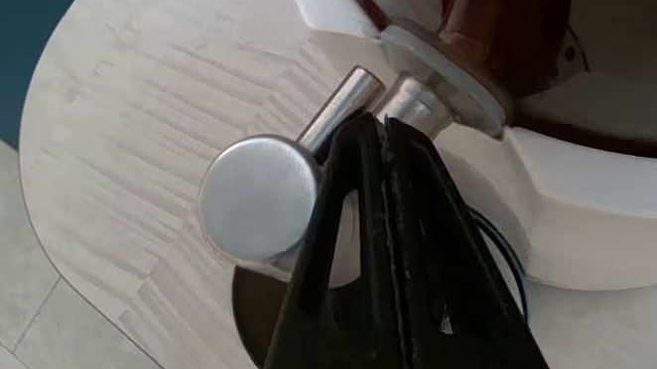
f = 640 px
Given the spot at pixel column 14, row 241 and the spot at pixel column 510, row 107, return the one farther from the camera.
Answer: the spot at pixel column 14, row 241
Compare the depth of the spot at pixel column 67, row 296 and the tap at pixel column 263, row 197; which is closer to the camera?
Answer: the tap at pixel column 263, row 197
How far into the scene is the spot at pixel column 144, row 196, counting from the camera?
Answer: 17.0 inches
The spot at pixel column 26, row 195 or the spot at pixel column 215, row 346: which one is farther away from the camera?
Answer: the spot at pixel column 26, row 195
The spot at pixel column 306, row 89 is how far from the camera?
Answer: 16.3 inches
How far is the spot at pixel column 144, row 196 away from the tap at pixel column 263, row 197?
Answer: 13.1 inches
What is the direct line distance between the spot at pixel column 67, row 296 and the spot at pixel column 26, row 195?
Answer: 37.5 inches
